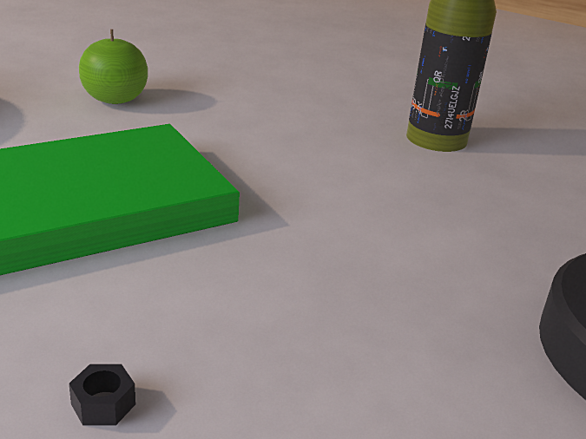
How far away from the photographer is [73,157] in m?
0.49

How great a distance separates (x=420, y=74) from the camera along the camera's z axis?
594 millimetres

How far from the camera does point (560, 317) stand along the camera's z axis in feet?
1.21

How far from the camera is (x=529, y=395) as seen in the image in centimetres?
36.1

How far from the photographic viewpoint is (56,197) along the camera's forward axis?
44.4cm

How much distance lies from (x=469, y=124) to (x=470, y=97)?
0.03m

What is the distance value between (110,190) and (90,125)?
0.16m

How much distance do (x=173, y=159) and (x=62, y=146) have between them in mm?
81

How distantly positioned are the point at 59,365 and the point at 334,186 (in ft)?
0.84

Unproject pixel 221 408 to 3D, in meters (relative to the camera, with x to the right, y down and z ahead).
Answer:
(-0.034, 0.089, 0.336)

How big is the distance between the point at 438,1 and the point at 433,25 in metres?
0.02

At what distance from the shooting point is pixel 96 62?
60.6 centimetres

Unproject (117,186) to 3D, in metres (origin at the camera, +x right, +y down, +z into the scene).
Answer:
(-0.114, -0.021, 0.462)

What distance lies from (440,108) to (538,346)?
0.25 metres

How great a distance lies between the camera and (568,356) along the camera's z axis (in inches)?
14.28

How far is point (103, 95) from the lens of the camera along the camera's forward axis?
61.8 cm

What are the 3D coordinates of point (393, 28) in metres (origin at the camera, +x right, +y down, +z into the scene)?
(0.132, -0.251, 0.936)

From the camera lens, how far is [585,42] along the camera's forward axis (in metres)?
0.94
